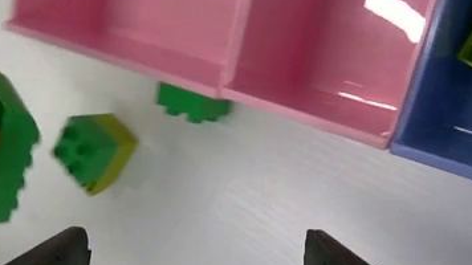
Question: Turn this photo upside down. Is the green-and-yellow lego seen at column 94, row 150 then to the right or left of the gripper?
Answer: Right.

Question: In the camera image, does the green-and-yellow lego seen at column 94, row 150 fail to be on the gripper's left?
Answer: No.

